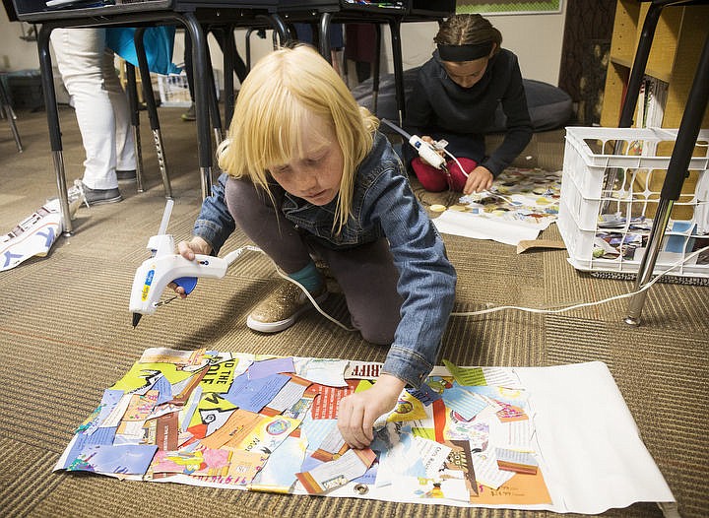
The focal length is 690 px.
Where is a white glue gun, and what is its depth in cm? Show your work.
Location: (170, 271)
Opposite edges: (130, 297), (242, 249)
Apparent size = sqrt((242 - 130)^2 + (297 - 249)^2) = 122 px
Actual size: about 17.6 cm
Distance = focal length * actual size / apparent size = 690 * 17.6 / 122 = 99.5 cm
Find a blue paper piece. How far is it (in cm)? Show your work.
Location: (114, 459)
Opposite edges: (69, 465), (154, 454)
Apparent size = sqrt((154 - 69)^2 + (465 - 454)^2) = 86 px
Actual size: about 10.6 cm
Distance = focal length * actual size / apparent size = 690 * 10.6 / 86 = 85.0 cm
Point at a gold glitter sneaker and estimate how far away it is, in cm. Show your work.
Location: (283, 308)
Opposite edges: (247, 325), (326, 286)
Apparent size = sqrt((326 - 247)^2 + (325 - 286)^2) = 88 px
Actual size: about 14.4 cm
Distance = focal length * actual size / apparent size = 690 * 14.4 / 88 = 112.9 cm
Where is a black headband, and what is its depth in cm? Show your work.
Location: (465, 51)
Opposite edges: (438, 54), (491, 49)
Apparent size = sqrt((491 - 438)^2 + (54 - 49)^2) = 53 px
Actual size: about 12.0 cm
Distance = focal length * actual size / apparent size = 690 * 12.0 / 53 = 156.2 cm
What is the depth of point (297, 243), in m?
1.128
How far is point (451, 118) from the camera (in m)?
1.771
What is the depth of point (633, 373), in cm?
97.6
